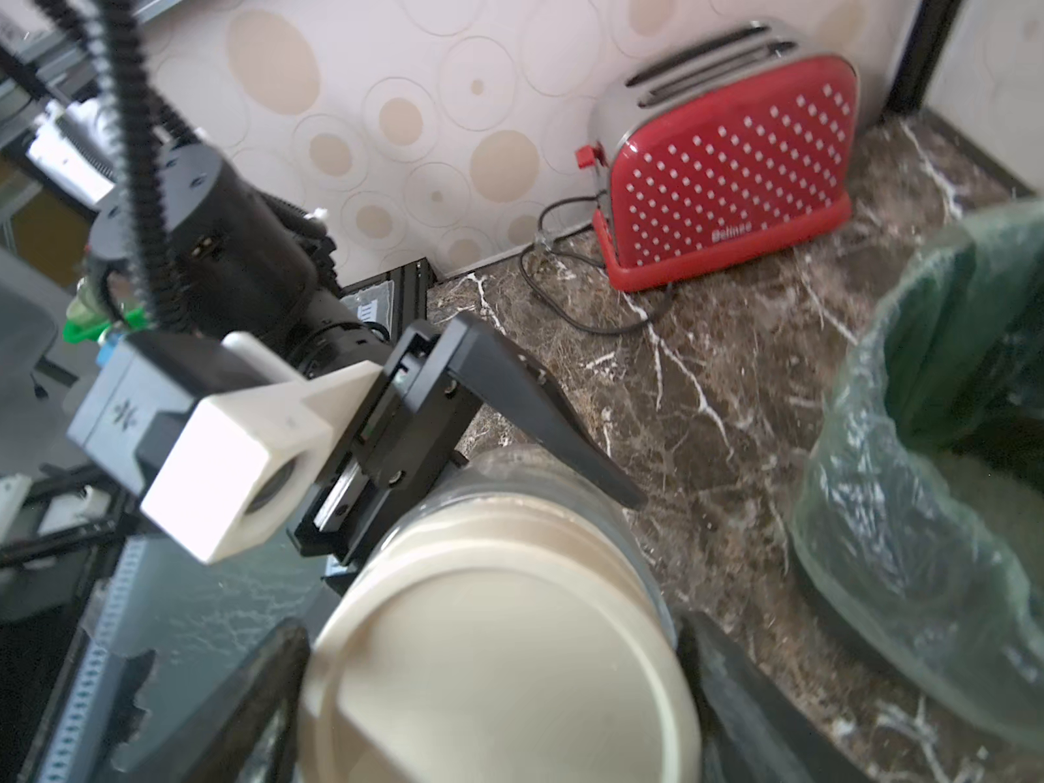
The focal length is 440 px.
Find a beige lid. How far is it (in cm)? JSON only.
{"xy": [491, 664], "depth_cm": 8.8}
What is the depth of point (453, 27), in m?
0.518
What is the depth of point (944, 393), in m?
0.290
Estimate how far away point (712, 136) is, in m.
0.438
